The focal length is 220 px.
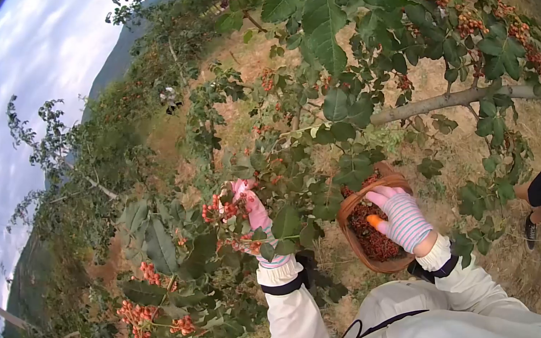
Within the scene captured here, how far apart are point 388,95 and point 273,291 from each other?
1.432ft

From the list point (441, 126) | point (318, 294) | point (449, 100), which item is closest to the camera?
point (449, 100)

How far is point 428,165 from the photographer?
349mm

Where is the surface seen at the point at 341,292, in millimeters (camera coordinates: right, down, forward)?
(178, 318, 484)

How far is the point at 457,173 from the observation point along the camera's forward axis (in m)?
1.18

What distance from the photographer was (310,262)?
0.35m

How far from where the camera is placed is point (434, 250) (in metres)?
0.26

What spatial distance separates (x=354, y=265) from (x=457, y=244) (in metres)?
1.31

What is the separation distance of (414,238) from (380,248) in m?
0.47

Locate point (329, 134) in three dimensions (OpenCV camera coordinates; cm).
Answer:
(6.5, -3.8, 23.4)

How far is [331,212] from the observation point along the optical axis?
0.38 meters

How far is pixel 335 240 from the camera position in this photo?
57.78 inches

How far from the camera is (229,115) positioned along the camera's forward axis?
12.459ft

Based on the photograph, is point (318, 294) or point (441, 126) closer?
point (441, 126)

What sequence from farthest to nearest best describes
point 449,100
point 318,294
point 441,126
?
point 318,294
point 441,126
point 449,100

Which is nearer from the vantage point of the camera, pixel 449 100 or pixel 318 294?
pixel 449 100

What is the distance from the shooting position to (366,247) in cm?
76.0

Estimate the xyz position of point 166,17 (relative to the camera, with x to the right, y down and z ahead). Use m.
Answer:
(-0.692, -0.974, 1.051)

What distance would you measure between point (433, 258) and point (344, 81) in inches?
13.94

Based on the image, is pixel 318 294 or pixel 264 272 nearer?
pixel 264 272

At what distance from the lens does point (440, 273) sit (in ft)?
0.83

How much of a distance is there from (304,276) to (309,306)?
5.5 cm

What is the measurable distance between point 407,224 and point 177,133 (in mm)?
5026
